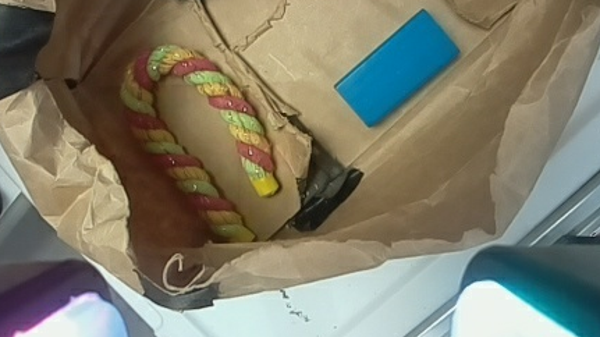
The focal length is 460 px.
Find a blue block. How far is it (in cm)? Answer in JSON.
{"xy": [398, 67], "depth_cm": 24.3}
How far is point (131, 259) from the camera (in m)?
0.167
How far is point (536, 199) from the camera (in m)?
0.254
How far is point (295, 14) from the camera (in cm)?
26.5
